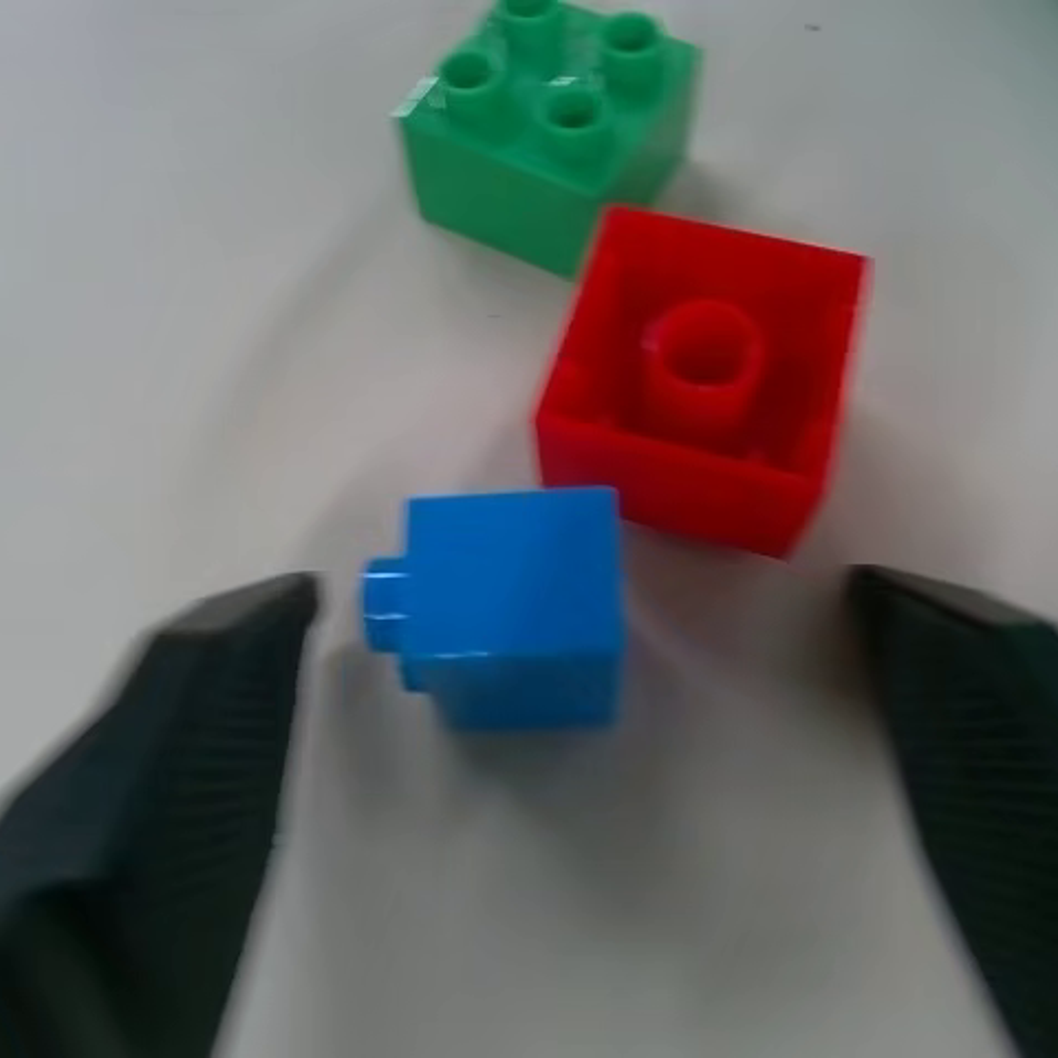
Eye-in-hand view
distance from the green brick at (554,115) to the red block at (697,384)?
2 inches

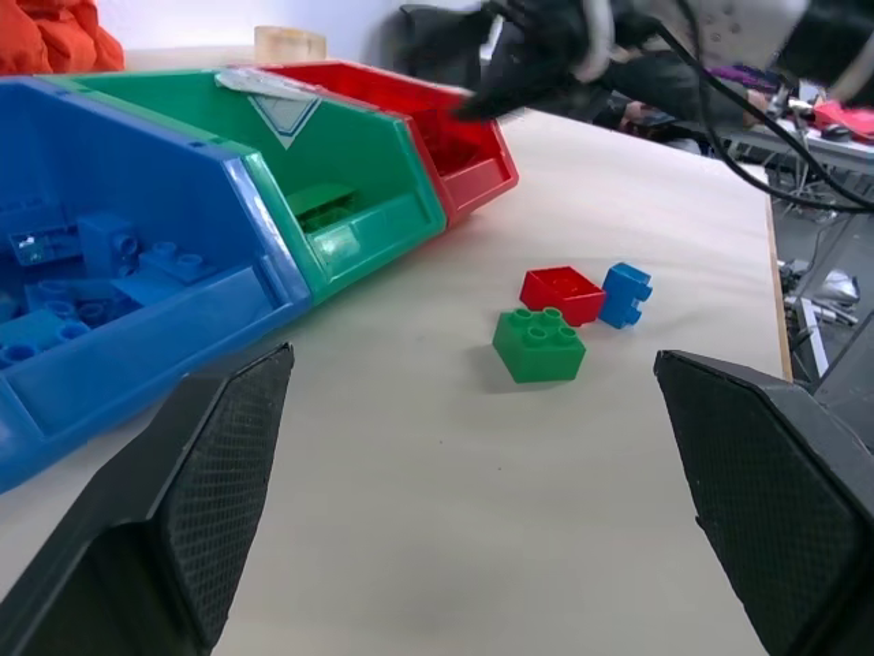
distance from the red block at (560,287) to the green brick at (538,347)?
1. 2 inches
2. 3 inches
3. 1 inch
2. 3 inches

